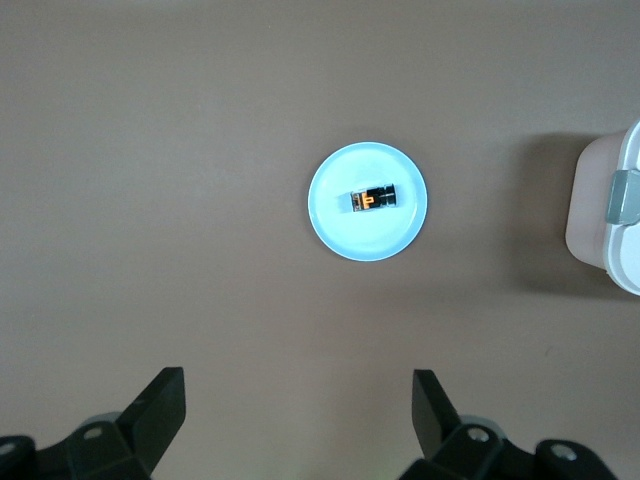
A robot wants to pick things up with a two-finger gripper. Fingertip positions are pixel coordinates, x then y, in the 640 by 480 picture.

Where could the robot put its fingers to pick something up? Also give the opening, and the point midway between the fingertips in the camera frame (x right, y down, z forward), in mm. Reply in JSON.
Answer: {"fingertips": [[369, 182], [375, 214]], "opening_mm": 51, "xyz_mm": [78, -73, 612]}

